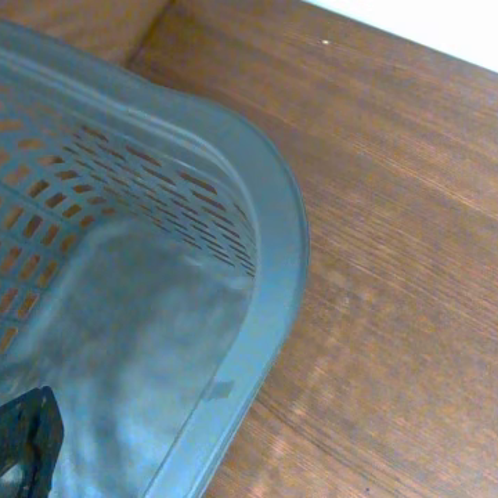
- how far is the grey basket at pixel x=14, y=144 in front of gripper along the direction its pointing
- approximately 27.4 centimetres
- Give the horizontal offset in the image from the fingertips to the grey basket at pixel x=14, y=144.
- 21.0 centimetres to the left
